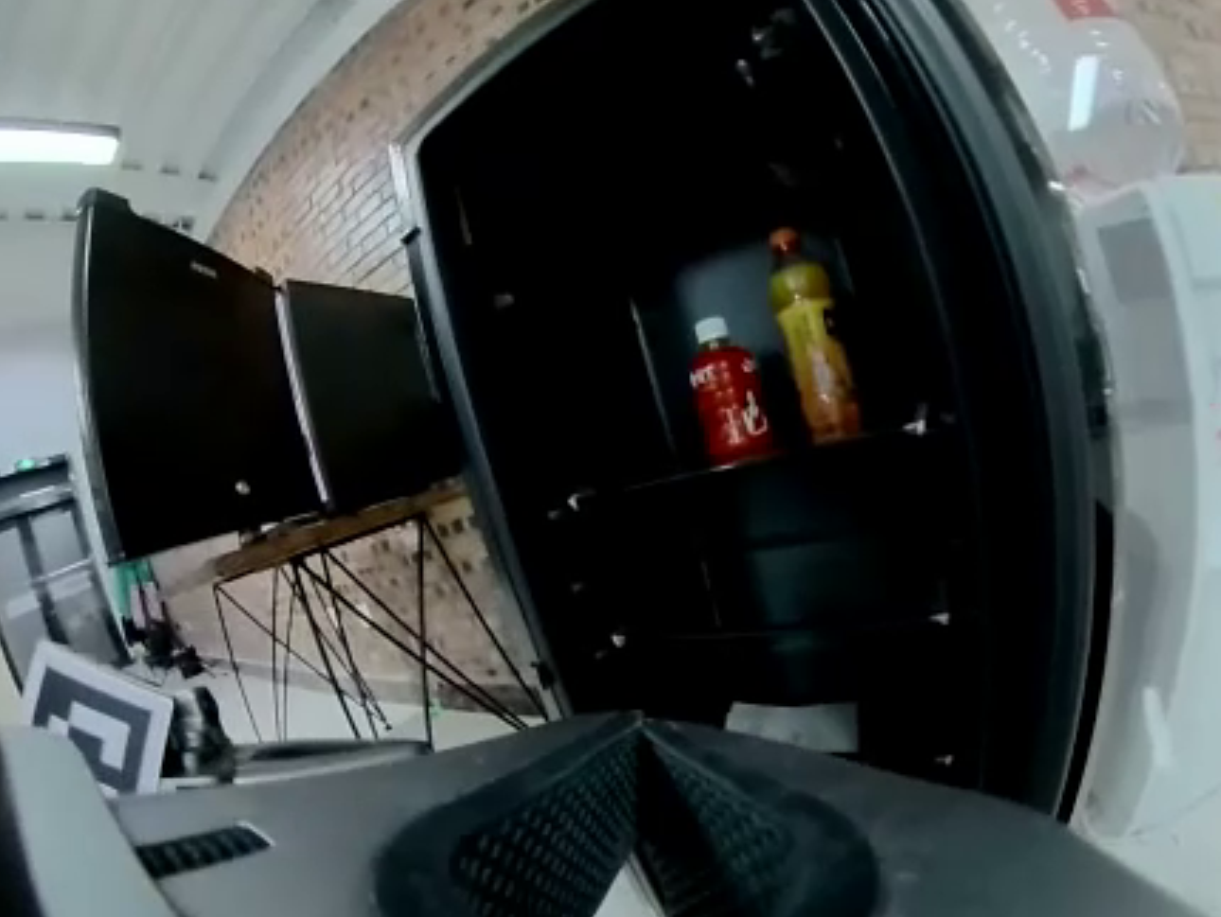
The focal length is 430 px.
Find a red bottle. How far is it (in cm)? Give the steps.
Position in the image: (725, 379)
Endpoints: (693, 396), (760, 381)
Span in pixels = √((760 − 693)² + (396 − 381)²) = 69 px
Real span ≈ 6.8 cm
Distance = focal length × real span / span in pixels = 430 × 6.8 / 69 = 42.4 cm
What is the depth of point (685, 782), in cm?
8.5
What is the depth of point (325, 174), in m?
1.144
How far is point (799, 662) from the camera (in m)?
0.590
